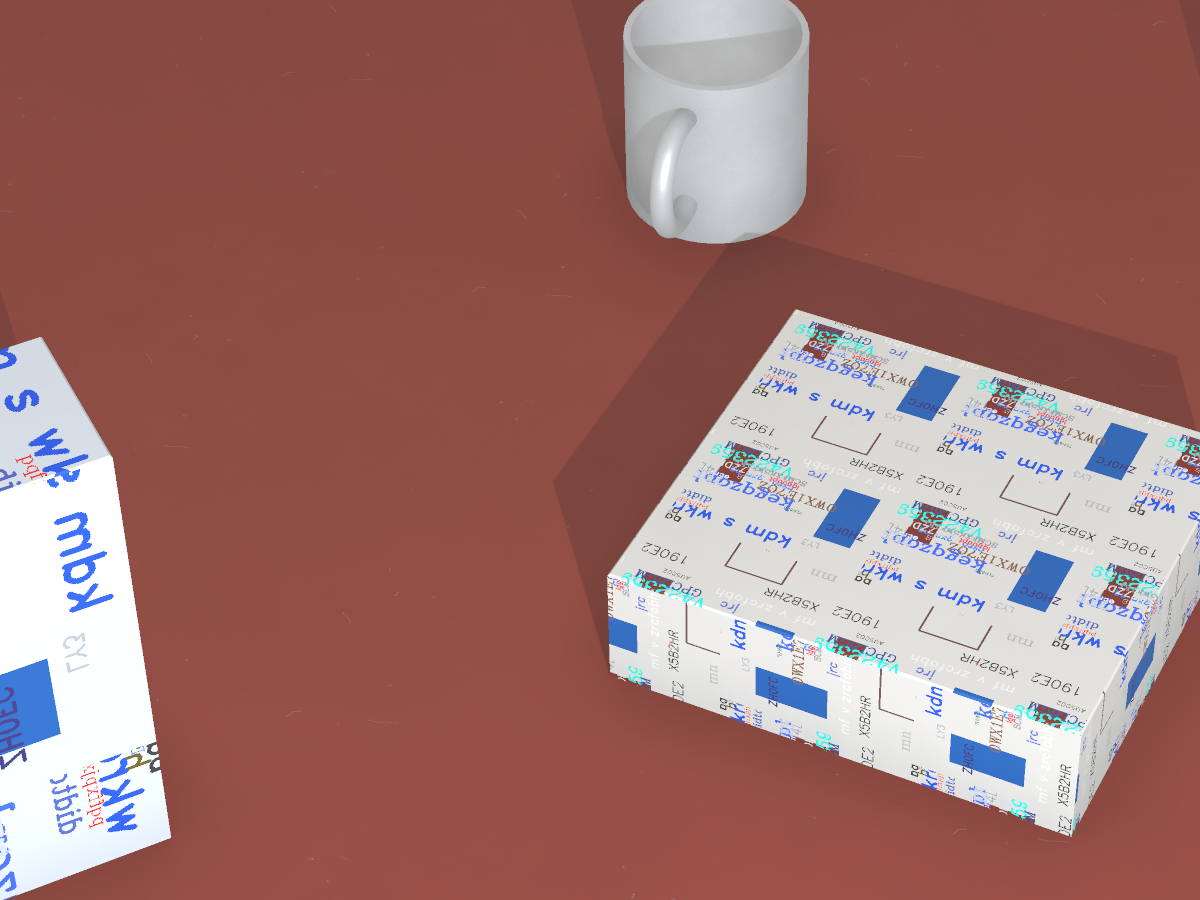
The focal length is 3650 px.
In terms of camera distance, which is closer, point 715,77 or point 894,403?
point 894,403

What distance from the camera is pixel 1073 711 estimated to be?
131.1 centimetres

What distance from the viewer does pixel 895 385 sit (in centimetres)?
144.2

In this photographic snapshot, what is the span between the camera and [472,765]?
1.37 meters

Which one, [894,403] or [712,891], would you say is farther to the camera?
[894,403]

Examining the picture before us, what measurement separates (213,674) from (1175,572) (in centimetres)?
37.0

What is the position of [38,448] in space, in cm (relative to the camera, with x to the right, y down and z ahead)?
(-18.8, -0.1, 122.2)

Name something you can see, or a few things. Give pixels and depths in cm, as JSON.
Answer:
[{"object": "box", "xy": [919, 569], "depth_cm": 136.6}]

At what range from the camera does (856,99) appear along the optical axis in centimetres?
167.0

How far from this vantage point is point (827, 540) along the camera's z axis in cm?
137.8

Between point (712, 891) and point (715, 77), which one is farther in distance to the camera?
point (715, 77)

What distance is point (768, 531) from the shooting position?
1.38 meters

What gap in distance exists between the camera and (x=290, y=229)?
1610 mm

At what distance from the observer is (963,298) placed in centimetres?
156.6

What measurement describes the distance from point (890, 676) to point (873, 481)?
3.96 inches

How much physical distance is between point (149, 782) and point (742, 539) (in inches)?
9.47

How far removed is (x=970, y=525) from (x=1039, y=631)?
6.0cm

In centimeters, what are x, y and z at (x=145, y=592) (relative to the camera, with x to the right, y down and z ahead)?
(-18.0, 5.6, 144.5)
